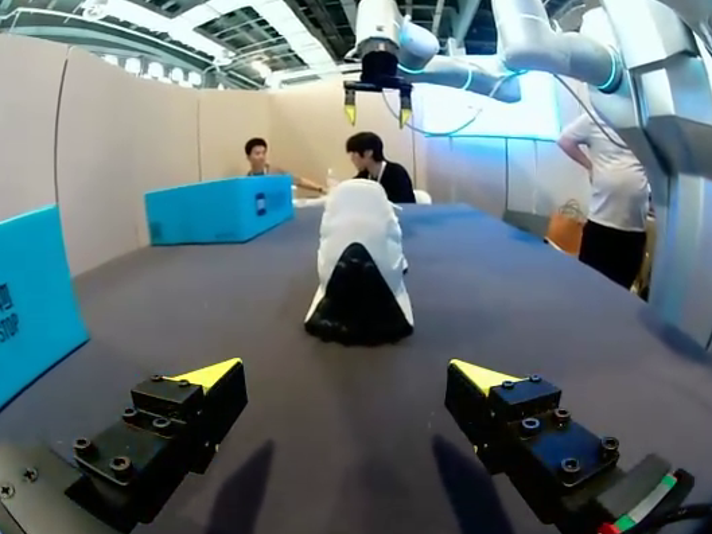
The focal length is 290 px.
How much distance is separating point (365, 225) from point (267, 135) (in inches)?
116.97

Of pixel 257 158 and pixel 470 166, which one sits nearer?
pixel 470 166

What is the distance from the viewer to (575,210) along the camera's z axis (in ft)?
5.007

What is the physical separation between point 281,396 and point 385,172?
5.613 feet

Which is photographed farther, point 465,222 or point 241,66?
point 241,66

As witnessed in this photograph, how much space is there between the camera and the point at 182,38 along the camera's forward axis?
2.724m

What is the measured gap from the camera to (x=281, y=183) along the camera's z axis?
0.792 metres

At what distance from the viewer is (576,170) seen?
1.739 metres

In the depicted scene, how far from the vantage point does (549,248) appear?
467 millimetres

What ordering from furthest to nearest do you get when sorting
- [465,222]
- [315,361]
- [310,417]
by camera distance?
[465,222]
[315,361]
[310,417]

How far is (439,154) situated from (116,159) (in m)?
2.508

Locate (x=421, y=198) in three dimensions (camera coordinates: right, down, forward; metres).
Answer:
(0.465, -0.478, 1.922)

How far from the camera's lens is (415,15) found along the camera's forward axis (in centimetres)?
389.5

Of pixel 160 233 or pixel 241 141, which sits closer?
pixel 160 233

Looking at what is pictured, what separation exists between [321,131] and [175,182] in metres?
1.431

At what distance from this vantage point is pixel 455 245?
50.4cm

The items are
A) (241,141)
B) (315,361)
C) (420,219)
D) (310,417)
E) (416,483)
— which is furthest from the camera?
(241,141)

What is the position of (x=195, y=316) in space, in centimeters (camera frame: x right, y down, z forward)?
(-16.6, 5.3, 26.1)

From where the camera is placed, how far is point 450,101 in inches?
69.34

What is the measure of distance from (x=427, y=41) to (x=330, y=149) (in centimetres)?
213.4

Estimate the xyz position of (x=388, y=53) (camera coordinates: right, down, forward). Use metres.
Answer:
(0.061, -0.379, 0.400)

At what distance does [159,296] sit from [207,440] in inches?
12.50

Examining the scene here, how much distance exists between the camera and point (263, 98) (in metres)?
2.489
